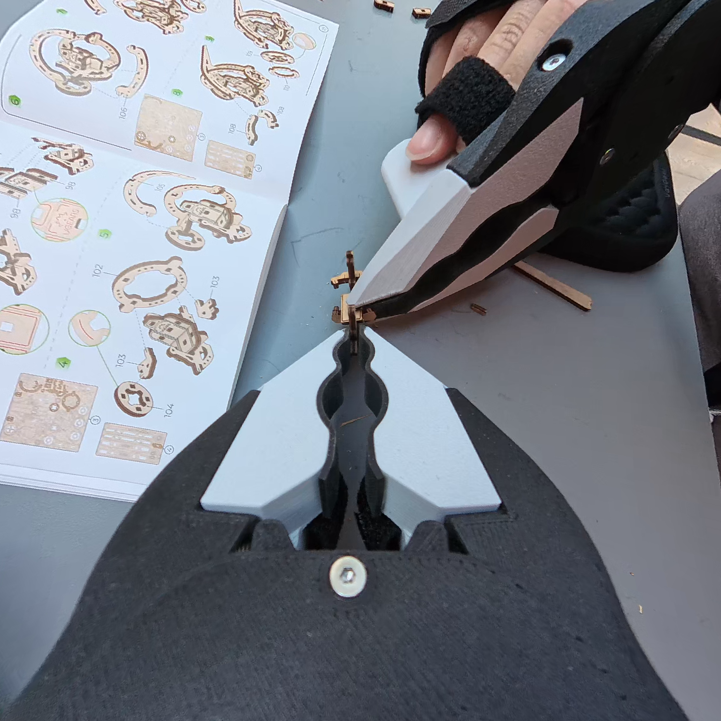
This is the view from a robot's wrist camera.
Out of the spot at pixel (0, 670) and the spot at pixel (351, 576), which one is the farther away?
spot at pixel (0, 670)
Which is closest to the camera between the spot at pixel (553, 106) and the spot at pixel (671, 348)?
spot at pixel (553, 106)
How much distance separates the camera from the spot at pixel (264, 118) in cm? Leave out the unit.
16.7
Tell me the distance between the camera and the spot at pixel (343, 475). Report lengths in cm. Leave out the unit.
14.3
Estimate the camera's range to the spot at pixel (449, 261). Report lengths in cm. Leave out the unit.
14.5
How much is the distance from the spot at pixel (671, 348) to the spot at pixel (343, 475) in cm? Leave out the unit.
22.4
